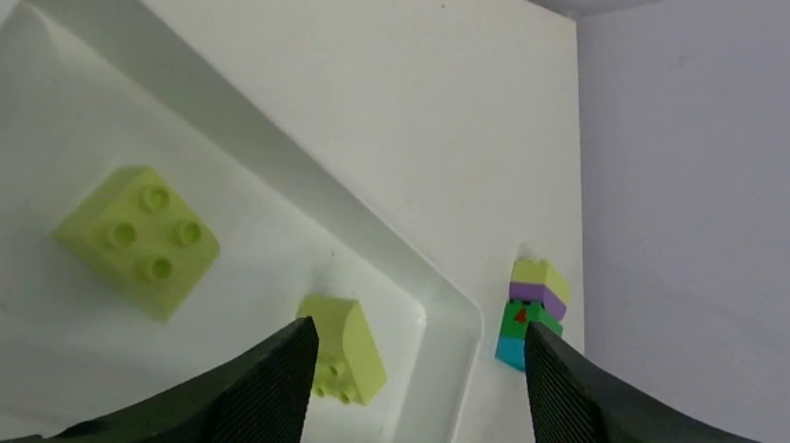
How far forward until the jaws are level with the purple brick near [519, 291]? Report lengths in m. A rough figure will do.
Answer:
Approximately 0.20m
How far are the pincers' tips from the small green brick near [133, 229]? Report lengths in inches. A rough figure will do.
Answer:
Approximately 4in
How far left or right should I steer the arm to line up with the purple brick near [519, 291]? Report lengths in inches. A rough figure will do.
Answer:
3in right
